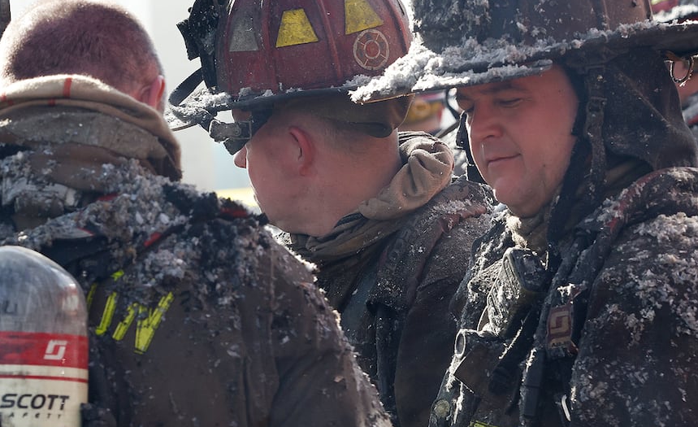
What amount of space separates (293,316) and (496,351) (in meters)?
1.48

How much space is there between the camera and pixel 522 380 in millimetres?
5437

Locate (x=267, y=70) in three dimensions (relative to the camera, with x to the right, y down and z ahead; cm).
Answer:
(-22, -38, 664)

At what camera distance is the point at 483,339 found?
19.1ft

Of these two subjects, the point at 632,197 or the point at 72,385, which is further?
the point at 632,197

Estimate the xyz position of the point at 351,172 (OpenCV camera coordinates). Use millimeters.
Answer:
(7, -117, 7131)

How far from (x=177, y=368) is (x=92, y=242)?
252 millimetres

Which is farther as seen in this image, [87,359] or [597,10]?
[597,10]

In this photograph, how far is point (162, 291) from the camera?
13.5 feet

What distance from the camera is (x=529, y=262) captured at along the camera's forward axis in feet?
18.8

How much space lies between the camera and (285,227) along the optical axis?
731 centimetres

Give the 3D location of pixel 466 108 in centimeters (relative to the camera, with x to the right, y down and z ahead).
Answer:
(28, -25, 595)

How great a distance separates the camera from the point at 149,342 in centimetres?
405

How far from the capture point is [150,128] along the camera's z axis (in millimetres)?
4448

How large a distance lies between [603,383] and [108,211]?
124cm

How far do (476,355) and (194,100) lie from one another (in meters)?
1.58

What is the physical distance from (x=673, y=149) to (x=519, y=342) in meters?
0.57

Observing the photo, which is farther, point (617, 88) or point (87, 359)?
point (617, 88)

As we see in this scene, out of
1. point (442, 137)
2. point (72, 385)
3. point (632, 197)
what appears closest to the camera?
point (72, 385)

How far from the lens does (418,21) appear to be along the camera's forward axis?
589 centimetres

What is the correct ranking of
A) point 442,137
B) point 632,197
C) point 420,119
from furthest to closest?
point 420,119 > point 442,137 > point 632,197

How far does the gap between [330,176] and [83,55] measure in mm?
2570

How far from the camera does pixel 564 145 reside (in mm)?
5763
